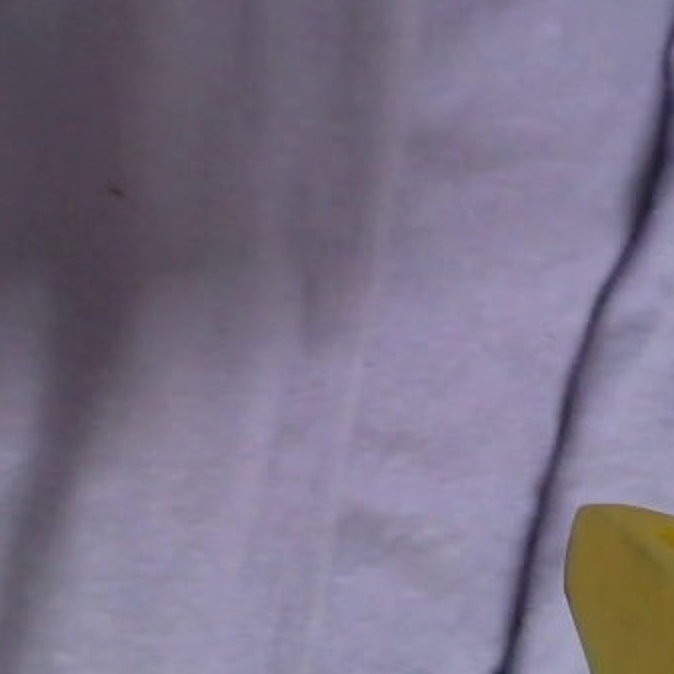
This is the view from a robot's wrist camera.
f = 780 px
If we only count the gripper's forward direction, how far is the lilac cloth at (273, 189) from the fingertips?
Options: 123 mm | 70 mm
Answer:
70 mm
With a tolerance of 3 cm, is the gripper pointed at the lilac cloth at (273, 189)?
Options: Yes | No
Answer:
Yes
